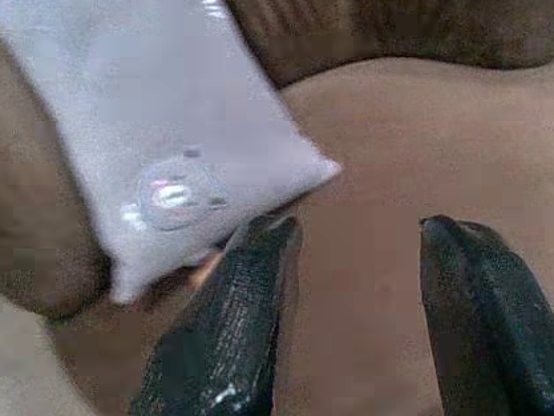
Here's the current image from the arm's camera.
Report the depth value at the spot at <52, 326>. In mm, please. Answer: Approx. 620 mm.
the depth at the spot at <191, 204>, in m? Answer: Approx. 0.520 m.
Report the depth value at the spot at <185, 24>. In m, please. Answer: Approx. 0.544 m.
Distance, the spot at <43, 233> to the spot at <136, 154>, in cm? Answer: Approx. 12.3 cm.
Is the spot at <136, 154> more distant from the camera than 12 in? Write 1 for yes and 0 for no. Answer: 1
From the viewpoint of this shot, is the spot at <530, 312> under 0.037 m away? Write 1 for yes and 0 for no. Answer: 0
